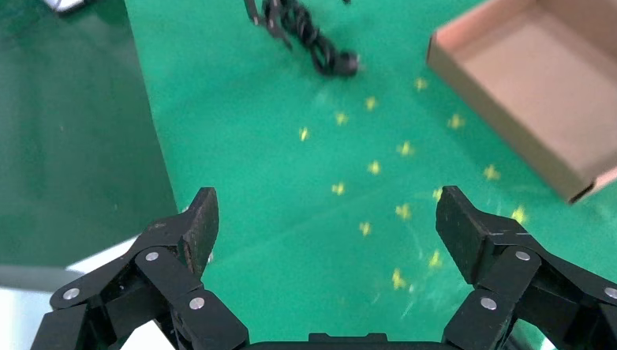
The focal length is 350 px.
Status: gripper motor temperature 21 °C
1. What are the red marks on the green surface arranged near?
The marks are yellow, not red.
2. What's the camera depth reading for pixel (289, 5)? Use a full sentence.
In this image, the depth of pixel (289, 5) is roughly 468 mm.
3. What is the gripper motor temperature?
21 °C
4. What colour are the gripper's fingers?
Black
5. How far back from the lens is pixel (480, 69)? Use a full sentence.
Pixel (480, 69) lies at roughly 423 mm from the camera.
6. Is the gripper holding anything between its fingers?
No, there is nothing held between the fingers.
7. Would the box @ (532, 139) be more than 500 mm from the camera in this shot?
no
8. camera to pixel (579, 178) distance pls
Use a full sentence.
Pixel (579, 178) lies at roughly 328 mm from the camera.
